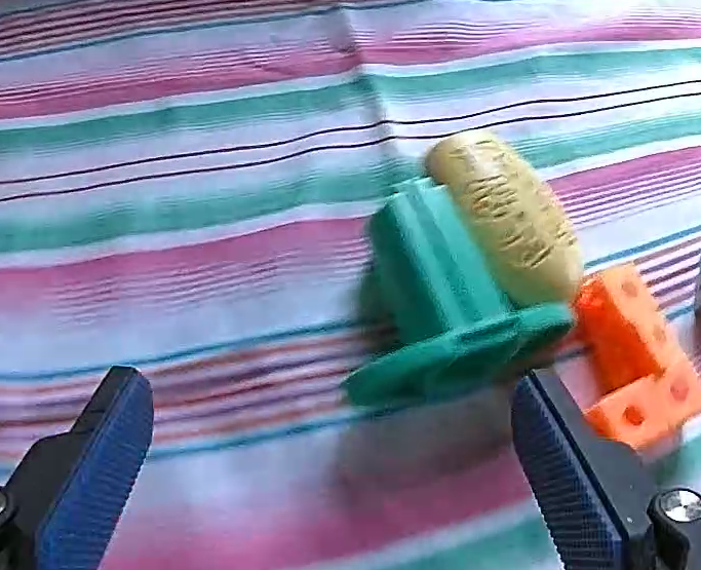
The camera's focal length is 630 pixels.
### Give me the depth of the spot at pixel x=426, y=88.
about 25.9cm

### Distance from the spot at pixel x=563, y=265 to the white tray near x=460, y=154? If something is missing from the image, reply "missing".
missing

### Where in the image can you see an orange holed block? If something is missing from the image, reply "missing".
x=637, y=362

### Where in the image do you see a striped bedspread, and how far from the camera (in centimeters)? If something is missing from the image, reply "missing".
x=128, y=145, 22.5cm

